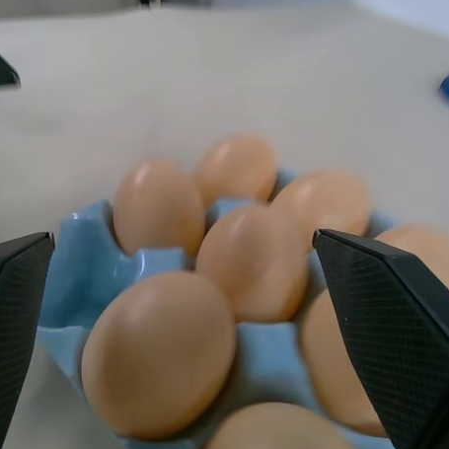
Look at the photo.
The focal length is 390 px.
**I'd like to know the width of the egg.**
Best guess: 2.1 in.

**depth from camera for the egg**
4.3 in from the camera.

